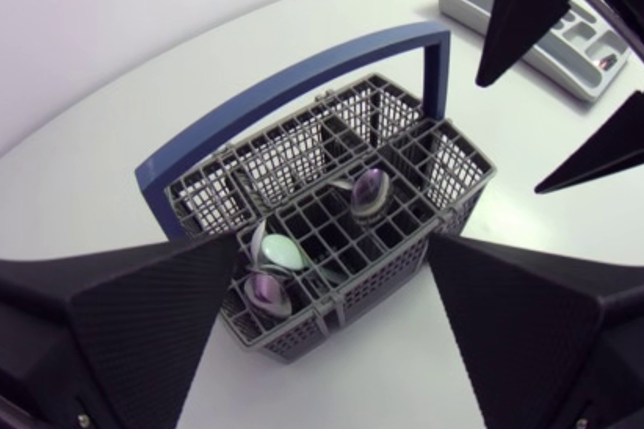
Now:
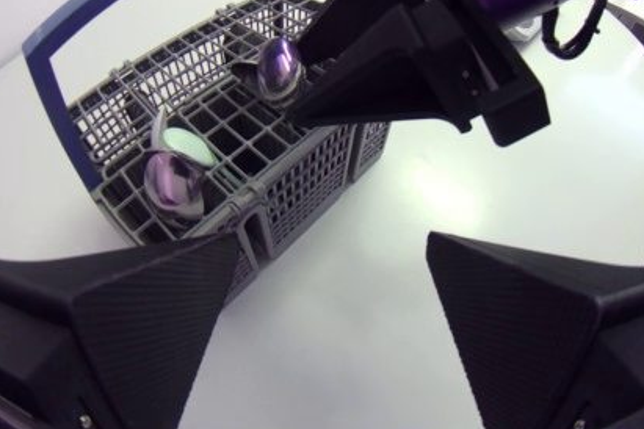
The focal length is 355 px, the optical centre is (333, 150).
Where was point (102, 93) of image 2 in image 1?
[204, 172]
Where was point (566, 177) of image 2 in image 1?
[616, 250]
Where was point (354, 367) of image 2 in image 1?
[401, 414]
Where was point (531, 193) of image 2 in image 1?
hidden
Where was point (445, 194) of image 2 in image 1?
hidden
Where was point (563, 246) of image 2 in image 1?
hidden
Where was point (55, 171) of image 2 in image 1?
[143, 215]
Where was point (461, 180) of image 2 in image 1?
hidden
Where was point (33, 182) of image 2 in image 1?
[121, 223]
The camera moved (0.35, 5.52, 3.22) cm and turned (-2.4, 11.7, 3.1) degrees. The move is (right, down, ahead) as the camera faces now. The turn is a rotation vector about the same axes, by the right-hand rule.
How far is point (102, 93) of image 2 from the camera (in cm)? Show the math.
Match in image 1: (204, 172)
Lens distortion: too large to triangulate
Estimated depth ≈ 20.6 cm
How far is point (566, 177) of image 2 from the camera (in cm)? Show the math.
Match in image 1: (616, 250)
Lens distortion: too large to triangulate
Estimated depth ≈ 33.6 cm
